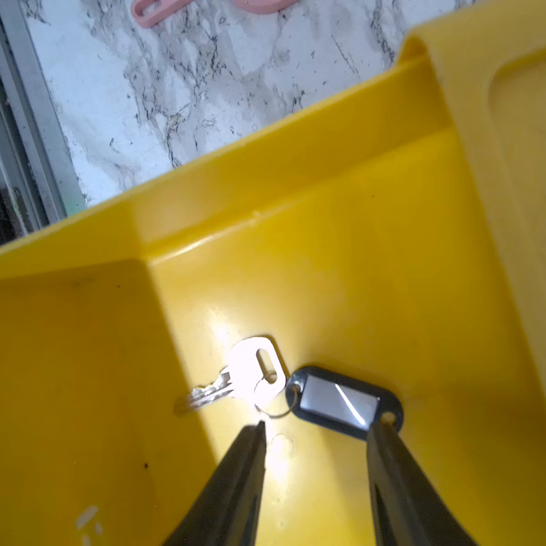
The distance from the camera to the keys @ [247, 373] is 129 mm.
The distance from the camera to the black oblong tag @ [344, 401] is 123 mm.
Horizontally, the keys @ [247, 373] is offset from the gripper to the left.
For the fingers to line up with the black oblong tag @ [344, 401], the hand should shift 14 mm to the right.
